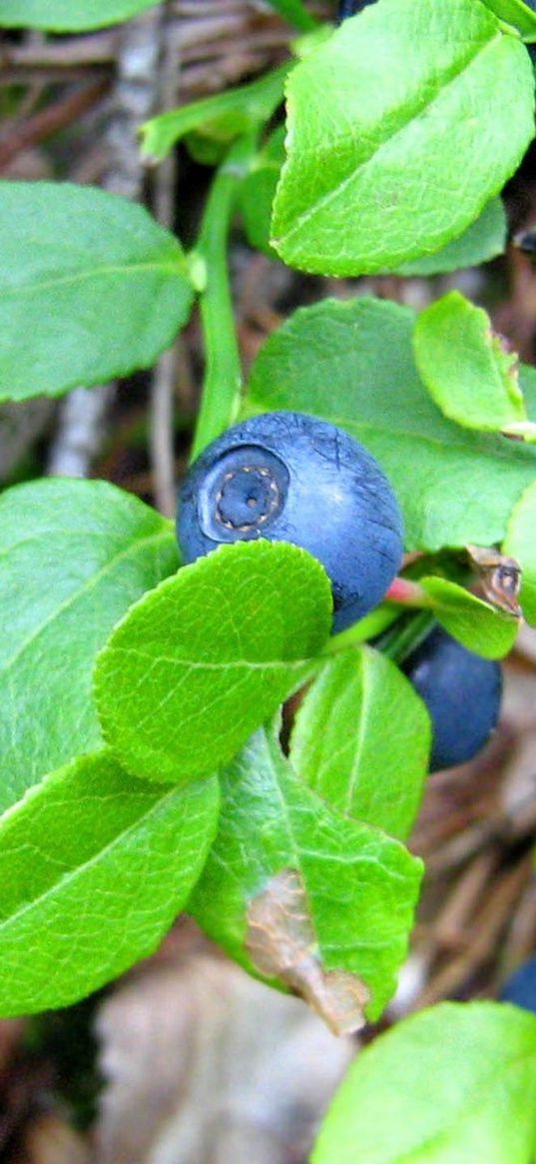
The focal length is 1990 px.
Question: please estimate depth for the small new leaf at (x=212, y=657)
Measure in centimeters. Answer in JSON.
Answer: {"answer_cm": 6}

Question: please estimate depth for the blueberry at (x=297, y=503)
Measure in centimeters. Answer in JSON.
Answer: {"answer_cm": 6}

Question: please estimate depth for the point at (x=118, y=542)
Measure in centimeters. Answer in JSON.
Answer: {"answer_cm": 7}

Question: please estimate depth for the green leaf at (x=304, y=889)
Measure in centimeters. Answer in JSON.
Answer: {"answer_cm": 6}

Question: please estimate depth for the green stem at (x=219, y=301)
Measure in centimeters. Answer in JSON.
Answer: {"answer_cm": 8}

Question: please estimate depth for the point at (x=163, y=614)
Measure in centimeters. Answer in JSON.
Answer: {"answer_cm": 6}

